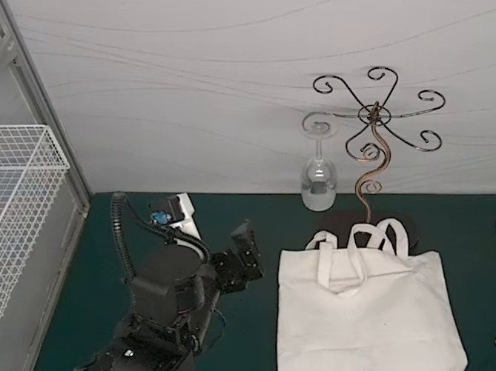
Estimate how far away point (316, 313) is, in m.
1.01
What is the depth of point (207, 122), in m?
1.09
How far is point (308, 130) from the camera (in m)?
0.88
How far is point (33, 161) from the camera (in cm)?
73.2
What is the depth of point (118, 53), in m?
1.01
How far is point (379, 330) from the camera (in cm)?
95.4
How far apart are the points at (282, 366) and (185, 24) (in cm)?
62.8
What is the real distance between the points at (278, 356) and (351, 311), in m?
0.16
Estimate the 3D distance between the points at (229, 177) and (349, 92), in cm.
38.0
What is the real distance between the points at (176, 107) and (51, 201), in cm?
39.8
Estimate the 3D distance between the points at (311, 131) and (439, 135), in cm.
20.8
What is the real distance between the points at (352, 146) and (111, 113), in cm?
53.2
